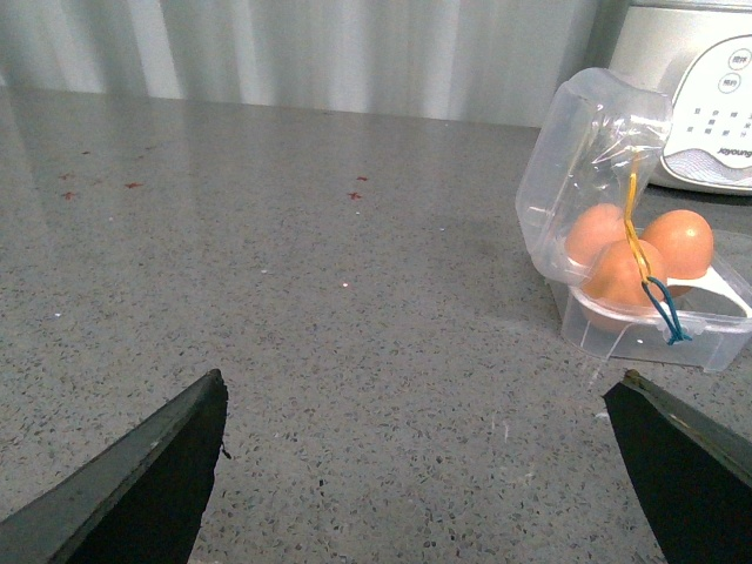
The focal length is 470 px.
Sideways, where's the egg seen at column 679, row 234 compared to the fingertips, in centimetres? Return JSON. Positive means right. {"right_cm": 17.5}
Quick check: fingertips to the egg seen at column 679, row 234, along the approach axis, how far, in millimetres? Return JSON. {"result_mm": 181}
